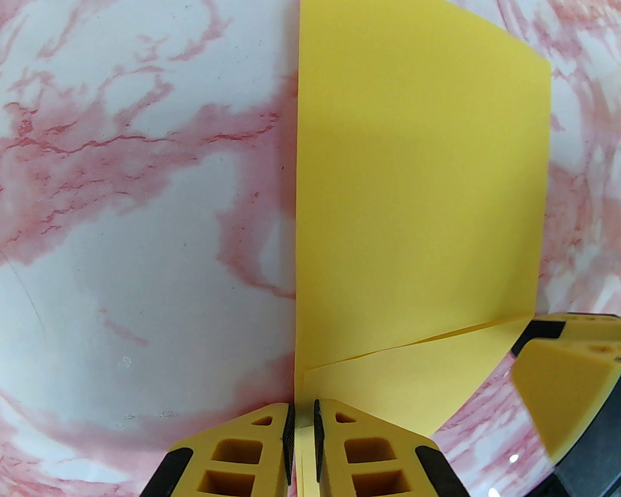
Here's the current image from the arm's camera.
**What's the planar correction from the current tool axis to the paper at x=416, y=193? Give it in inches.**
1.5 in right, 2.3 in up

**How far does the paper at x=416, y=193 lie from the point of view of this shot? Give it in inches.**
about 3.3 in

